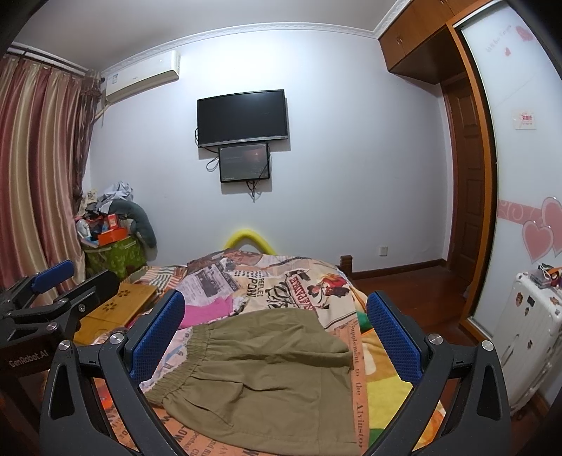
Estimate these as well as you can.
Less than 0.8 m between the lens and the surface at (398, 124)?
nope

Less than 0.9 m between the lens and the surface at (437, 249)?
nope

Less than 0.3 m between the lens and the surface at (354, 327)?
nope

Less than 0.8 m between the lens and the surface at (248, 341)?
yep

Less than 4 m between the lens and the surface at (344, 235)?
yep

